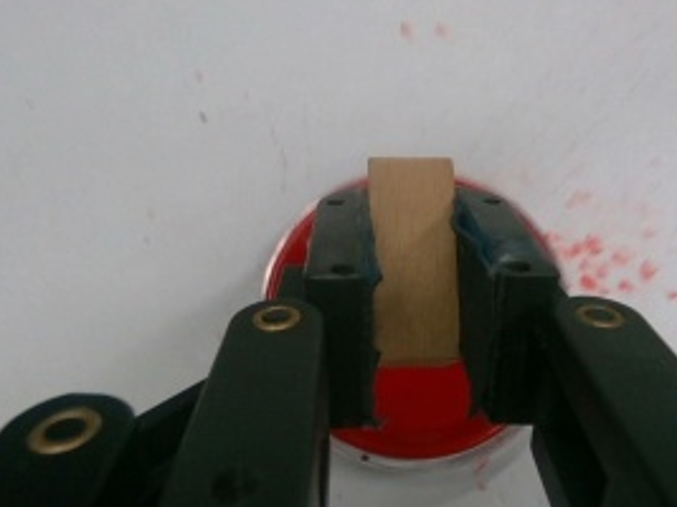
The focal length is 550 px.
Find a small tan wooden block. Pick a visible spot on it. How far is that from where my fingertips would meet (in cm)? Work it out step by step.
Where the fingertips would meet: pixel (405, 247), depth ≈ 10.8 cm
Small tan wooden block: pixel (414, 264), depth ≈ 10.2 cm
Forward = object depth - fingertip depth = 10.2 - 10.8 = -0.6 cm
Right of the fingertips ≈ 0.2 cm
Down from the fingertips ≈ 0.3 cm
Total distance = √(forward² + right² + down²) = √((-0.6)² + 0.2² + 0.3²) = 0.7 cm
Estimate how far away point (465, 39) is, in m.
0.184
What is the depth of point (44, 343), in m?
0.157
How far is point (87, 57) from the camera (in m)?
0.189
